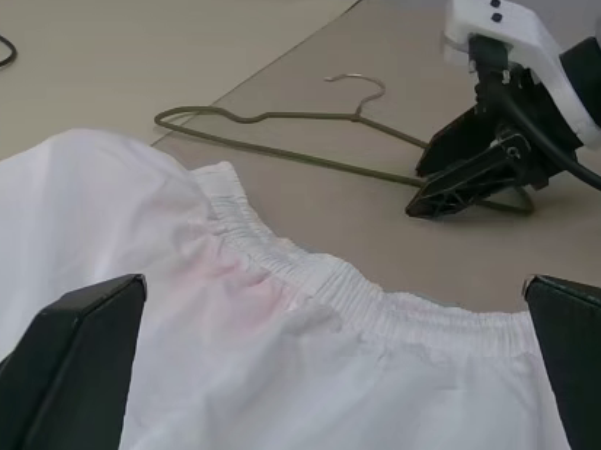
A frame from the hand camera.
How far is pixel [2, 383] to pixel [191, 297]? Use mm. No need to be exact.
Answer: Approximately 201 millimetres.
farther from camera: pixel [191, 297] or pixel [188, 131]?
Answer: Pixel [188, 131] is farther.
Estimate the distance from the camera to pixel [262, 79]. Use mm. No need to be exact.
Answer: 517 millimetres, roughly.
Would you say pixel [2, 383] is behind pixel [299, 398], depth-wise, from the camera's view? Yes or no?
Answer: No
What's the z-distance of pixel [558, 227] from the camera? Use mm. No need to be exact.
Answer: The depth is 363 millimetres.
